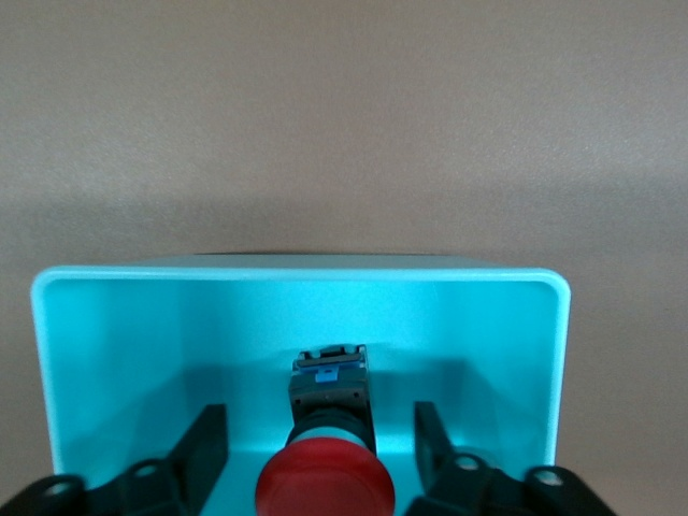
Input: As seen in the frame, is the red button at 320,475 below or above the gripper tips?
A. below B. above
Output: A
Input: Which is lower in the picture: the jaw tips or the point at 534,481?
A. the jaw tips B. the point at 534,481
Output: B
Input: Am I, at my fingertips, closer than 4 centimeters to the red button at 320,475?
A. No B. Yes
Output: A
